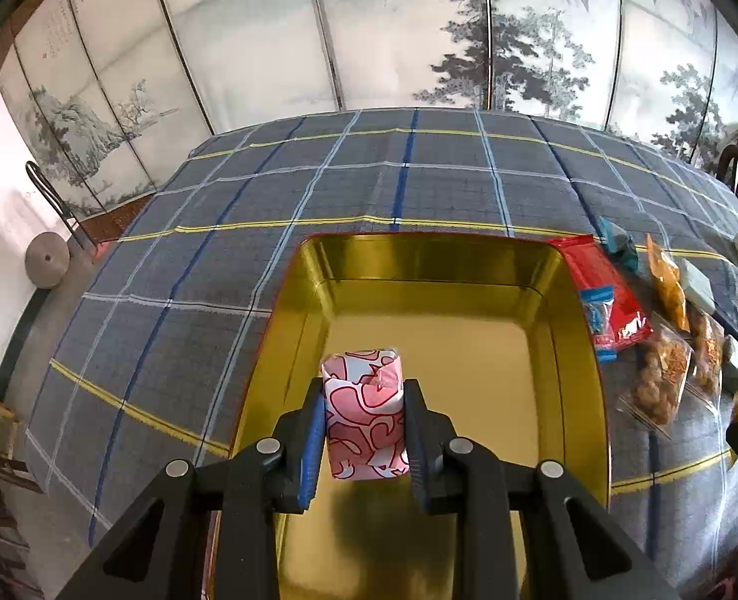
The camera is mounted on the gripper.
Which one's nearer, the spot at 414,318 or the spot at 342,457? spot at 342,457
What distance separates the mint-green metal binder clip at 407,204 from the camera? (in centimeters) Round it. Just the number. Not found
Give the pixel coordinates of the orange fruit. Orange fruit not visible
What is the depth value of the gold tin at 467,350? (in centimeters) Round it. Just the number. 19
